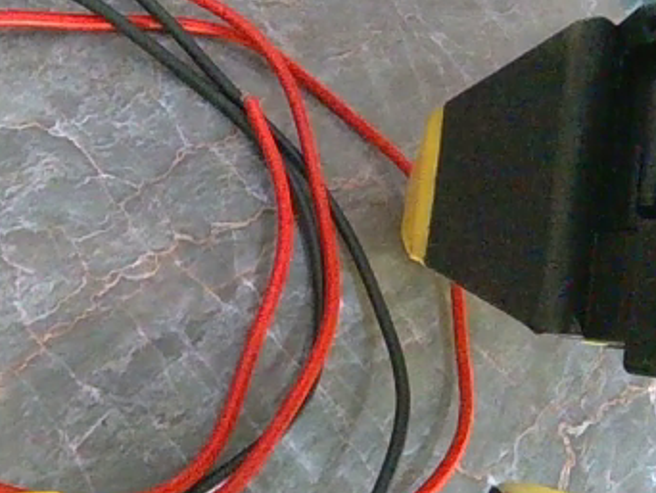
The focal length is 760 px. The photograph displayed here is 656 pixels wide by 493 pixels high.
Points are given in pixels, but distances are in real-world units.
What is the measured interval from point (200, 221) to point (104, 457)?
54 millimetres

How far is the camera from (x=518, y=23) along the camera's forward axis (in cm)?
27.1

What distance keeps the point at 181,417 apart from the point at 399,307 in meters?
0.068

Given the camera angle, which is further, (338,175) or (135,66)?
(338,175)

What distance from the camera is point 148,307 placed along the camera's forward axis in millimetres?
150

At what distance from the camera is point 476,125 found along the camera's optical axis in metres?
0.158

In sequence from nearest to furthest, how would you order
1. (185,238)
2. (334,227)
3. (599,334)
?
(599,334) → (185,238) → (334,227)

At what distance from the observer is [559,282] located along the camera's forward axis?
138 mm

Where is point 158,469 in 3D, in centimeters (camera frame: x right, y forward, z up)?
(-3.2, 14.0, -4.2)

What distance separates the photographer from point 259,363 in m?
0.161

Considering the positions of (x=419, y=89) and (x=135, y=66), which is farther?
(x=419, y=89)

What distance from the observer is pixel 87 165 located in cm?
15.2

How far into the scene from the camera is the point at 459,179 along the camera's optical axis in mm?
160

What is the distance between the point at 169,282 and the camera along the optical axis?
0.155 m

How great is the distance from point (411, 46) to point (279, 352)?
111mm

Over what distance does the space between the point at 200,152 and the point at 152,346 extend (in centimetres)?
4.7

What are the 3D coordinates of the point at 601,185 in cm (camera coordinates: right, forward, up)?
(4.9, 14.1, 1.1)

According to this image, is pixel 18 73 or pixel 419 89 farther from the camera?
pixel 419 89

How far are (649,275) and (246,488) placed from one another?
84 mm

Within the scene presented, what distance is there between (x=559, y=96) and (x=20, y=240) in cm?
10.4

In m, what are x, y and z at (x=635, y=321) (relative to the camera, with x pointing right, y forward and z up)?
(0.047, 0.120, -0.012)

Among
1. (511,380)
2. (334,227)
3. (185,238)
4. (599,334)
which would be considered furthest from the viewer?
(511,380)

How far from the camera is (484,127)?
0.156 meters
